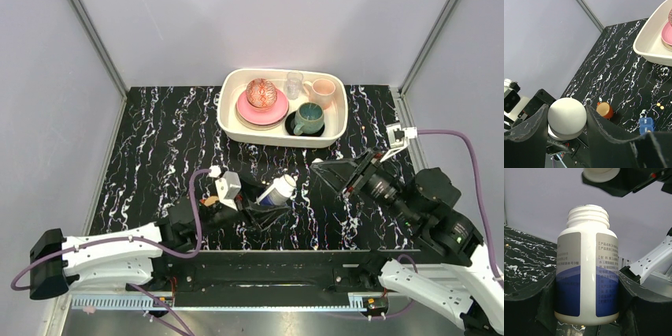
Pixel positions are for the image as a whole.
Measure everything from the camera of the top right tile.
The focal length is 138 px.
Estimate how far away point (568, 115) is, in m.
0.129
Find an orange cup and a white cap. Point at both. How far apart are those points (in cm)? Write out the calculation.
Orange cup: pixel (605, 109), depth ≈ 55.6 cm
White cap: pixel (568, 119), depth ≈ 12.8 cm
Gap across the image ≈ 16.1 cm
Depth gap = 55.6 − 12.8 = 42.8 cm
Total distance = √(gap across the image² + depth gap²) = √(16.1² + 42.8²) = 45.7 cm
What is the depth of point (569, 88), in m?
0.905
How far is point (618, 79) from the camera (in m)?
0.661
